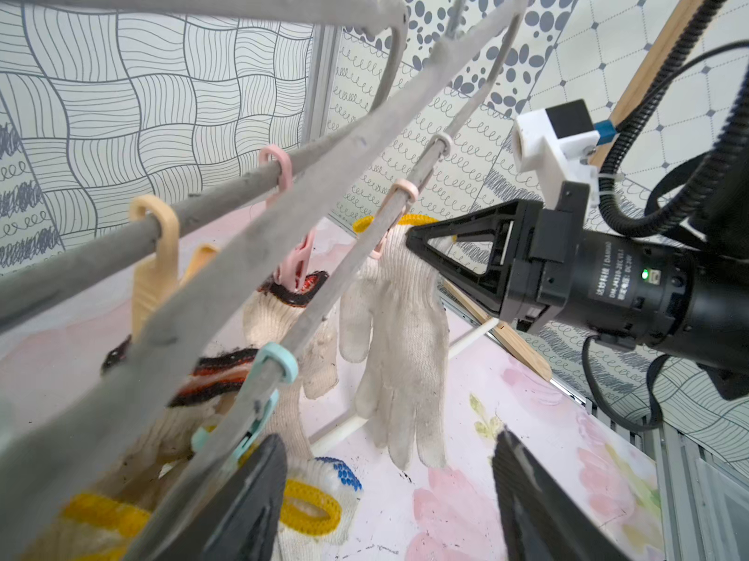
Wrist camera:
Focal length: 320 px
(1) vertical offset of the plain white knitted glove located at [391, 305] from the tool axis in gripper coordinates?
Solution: The gripper should go 1.6 inches down.
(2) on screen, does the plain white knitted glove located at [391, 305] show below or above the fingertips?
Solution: The plain white knitted glove located at [391, 305] appears above the fingertips in the 2D image.
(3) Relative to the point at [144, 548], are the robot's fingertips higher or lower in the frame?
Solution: In the frame, the robot's fingertips appear higher than the point at [144, 548].
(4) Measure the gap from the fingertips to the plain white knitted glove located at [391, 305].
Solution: Close to 5.8 inches.
